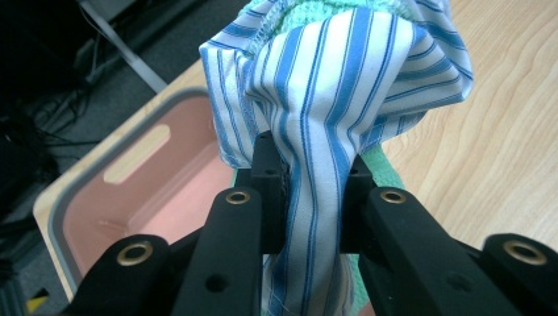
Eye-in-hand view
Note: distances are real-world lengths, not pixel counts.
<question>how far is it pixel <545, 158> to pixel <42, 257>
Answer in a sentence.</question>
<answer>A straight line from pixel <545, 158> to pixel <42, 257> would be 143 cm long.</answer>
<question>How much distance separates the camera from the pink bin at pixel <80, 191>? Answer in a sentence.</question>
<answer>The image puts the pink bin at pixel <80, 191> at a depth of 26 cm.</answer>
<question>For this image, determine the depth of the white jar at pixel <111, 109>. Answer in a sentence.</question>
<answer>No white jar in view, so I can't say.</answer>
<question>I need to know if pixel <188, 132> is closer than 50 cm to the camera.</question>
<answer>Yes.</answer>
